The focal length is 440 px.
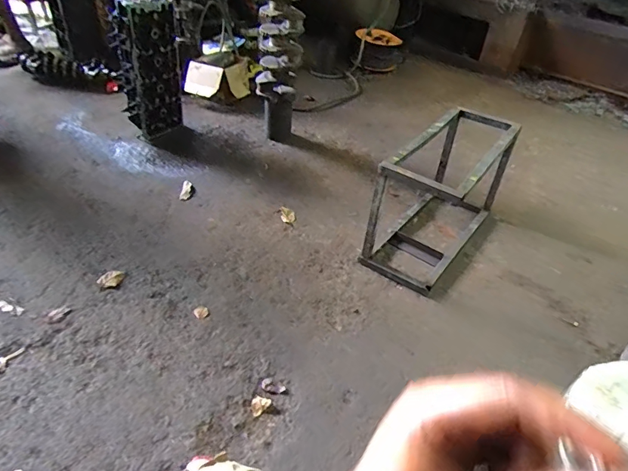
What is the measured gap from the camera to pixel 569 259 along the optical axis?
1427 millimetres

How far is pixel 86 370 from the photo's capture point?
3.218ft

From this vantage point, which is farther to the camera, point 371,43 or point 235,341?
point 371,43

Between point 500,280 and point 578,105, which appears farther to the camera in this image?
point 578,105

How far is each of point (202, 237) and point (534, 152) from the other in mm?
1568

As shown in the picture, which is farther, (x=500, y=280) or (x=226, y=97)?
(x=226, y=97)

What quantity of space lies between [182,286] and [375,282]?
54.4cm

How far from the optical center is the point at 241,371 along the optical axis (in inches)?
40.29

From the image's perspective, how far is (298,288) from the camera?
1.24m

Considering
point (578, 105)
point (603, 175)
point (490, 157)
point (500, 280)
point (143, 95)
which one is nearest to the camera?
point (490, 157)

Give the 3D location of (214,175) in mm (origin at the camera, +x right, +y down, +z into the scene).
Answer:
(-370, -223, 1625)

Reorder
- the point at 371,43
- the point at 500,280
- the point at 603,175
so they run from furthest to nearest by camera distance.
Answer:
the point at 371,43 → the point at 603,175 → the point at 500,280

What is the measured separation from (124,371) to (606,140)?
229.3 cm

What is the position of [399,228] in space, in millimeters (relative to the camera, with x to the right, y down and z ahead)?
(287, -25, 1465)

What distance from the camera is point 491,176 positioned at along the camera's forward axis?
152.4cm

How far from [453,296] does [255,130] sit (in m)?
1.14

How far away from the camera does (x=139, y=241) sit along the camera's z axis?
4.201 feet

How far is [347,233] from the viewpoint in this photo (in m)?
1.44

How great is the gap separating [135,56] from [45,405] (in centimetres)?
125.6

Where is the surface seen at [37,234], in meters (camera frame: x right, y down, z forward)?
(-0.754, -0.004, 1.193)

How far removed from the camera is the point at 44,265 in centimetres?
116.7

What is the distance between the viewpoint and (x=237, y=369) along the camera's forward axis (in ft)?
3.37

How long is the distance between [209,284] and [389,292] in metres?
0.51
